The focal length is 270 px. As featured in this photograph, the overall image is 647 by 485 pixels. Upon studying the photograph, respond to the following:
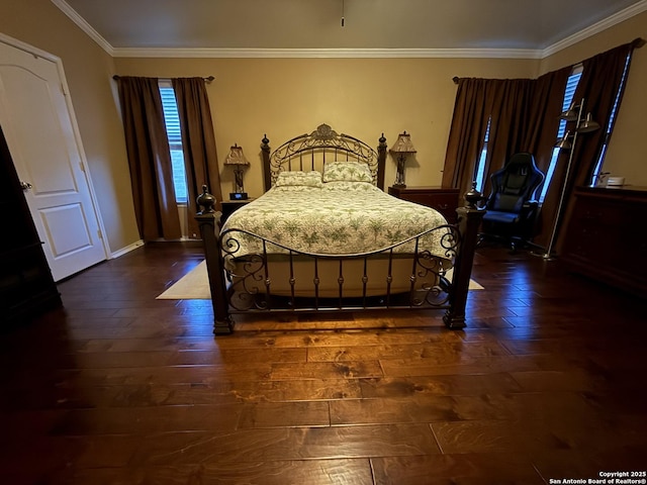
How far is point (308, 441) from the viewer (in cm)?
111

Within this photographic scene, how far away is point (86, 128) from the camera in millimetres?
3066

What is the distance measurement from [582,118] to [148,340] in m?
4.69

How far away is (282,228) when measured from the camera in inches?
72.0

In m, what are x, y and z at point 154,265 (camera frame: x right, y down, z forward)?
(-1.98, 0.27, 3.10)

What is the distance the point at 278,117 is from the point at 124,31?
1.98 m

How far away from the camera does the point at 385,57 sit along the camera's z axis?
11.8 feet

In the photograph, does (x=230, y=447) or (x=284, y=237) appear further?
(x=284, y=237)

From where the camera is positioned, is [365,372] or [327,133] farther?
[327,133]

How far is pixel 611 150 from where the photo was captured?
2.82 m

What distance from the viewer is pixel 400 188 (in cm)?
365

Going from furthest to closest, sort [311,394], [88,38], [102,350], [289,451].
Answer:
[88,38], [102,350], [311,394], [289,451]

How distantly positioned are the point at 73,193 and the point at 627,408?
4.62m

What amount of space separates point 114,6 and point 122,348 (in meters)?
3.48

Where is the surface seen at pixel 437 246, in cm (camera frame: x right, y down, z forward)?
(82, 3, 191)

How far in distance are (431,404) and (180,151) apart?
418 centimetres

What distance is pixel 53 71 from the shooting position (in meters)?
2.64

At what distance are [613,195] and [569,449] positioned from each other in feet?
7.61

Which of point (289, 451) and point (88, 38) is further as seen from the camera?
point (88, 38)

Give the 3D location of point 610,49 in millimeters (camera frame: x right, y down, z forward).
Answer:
(3015, -2037, 2799)

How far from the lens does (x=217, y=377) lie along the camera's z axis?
1443mm

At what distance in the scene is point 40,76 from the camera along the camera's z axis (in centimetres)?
252

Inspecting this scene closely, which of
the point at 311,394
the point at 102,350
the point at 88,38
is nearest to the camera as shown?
the point at 311,394
